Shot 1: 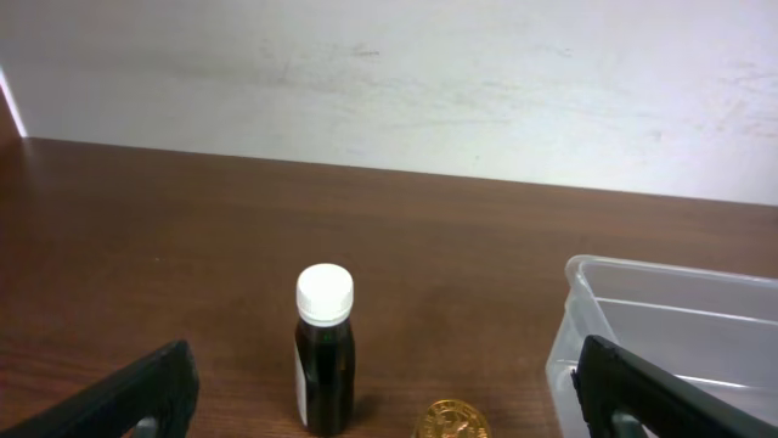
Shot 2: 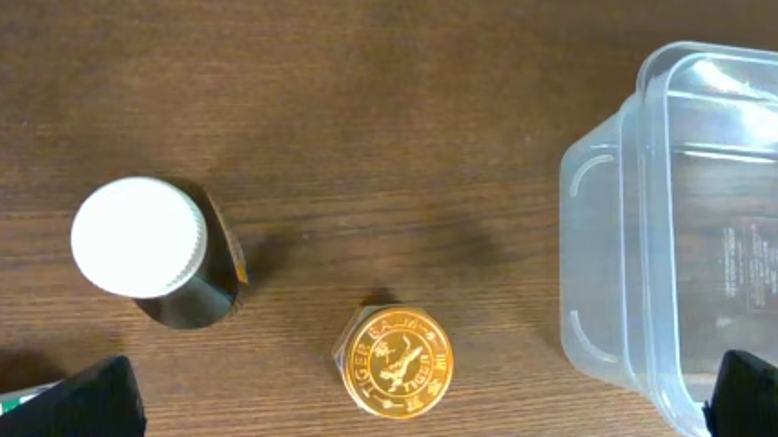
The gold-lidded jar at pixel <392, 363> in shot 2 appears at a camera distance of 209 millimetres.
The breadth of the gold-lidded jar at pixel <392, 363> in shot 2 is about 42 millimetres.
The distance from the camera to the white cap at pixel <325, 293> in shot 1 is 202 millimetres.
